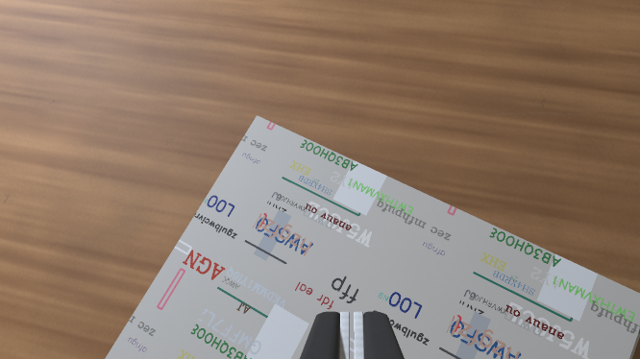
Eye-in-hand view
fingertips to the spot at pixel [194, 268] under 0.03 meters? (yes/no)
no

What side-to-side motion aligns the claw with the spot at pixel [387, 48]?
Looks like 0.015 meters right.

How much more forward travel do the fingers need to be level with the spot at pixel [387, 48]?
I'd say 0.116 meters.

